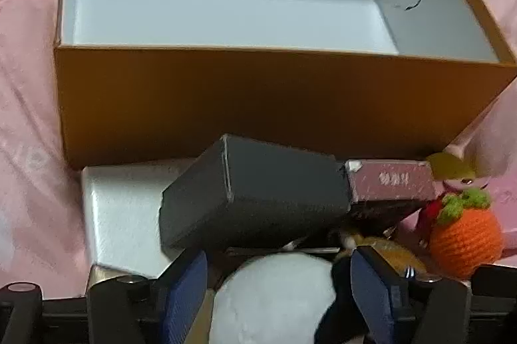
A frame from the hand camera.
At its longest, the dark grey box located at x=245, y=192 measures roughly 98 mm.
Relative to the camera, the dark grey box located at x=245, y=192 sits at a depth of 216 mm.
